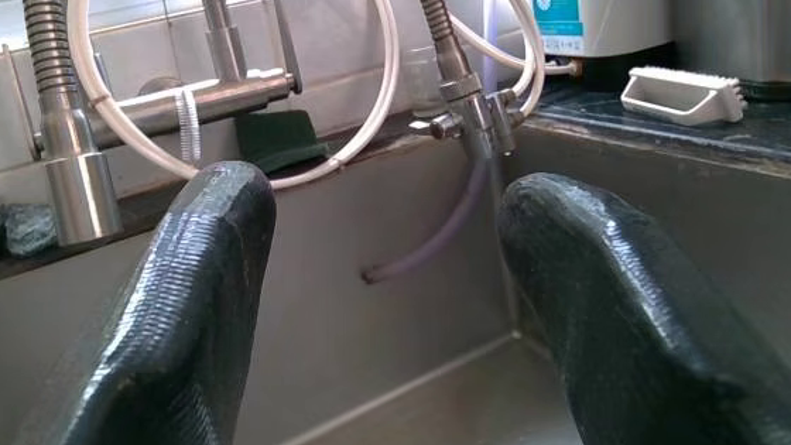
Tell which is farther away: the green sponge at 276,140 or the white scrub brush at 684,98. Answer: the green sponge
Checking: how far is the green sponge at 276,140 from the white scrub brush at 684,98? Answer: ~28.4 centimetres
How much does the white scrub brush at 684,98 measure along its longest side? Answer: ~7.9 centimetres
